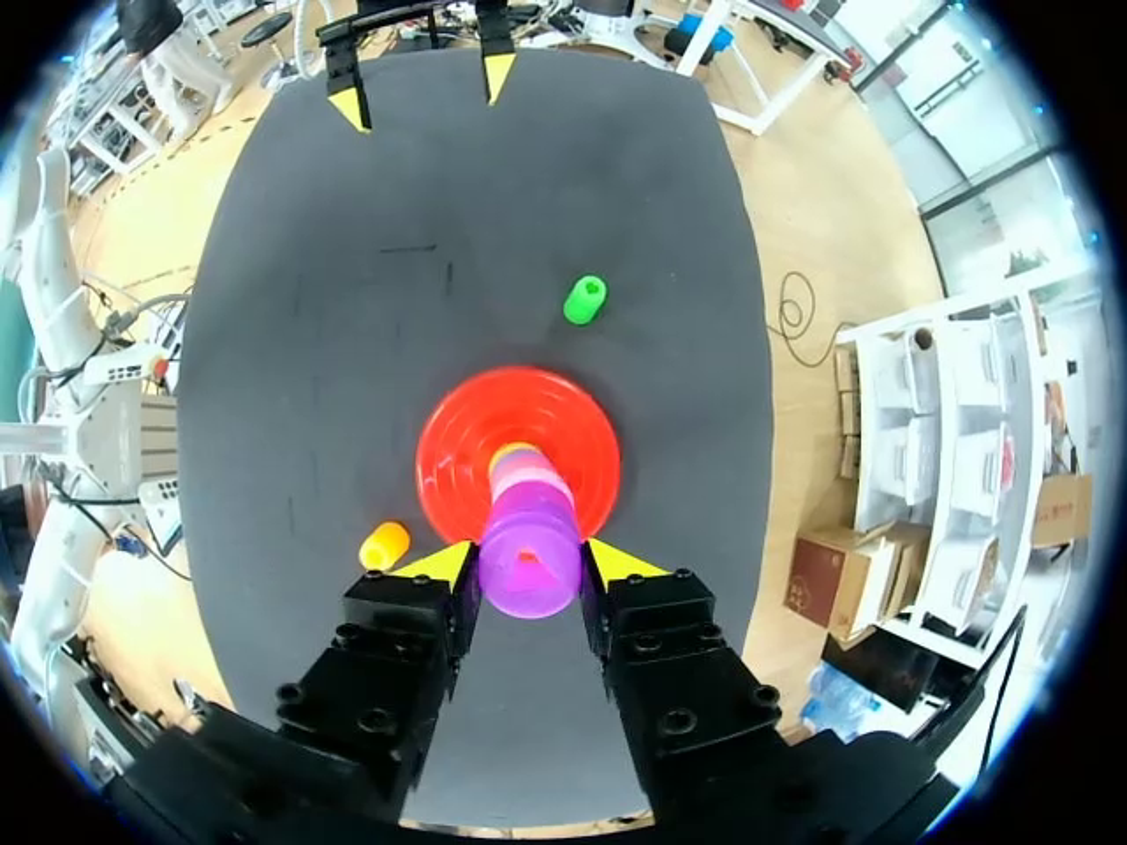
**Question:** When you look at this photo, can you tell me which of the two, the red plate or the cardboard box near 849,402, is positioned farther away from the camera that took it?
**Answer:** the cardboard box

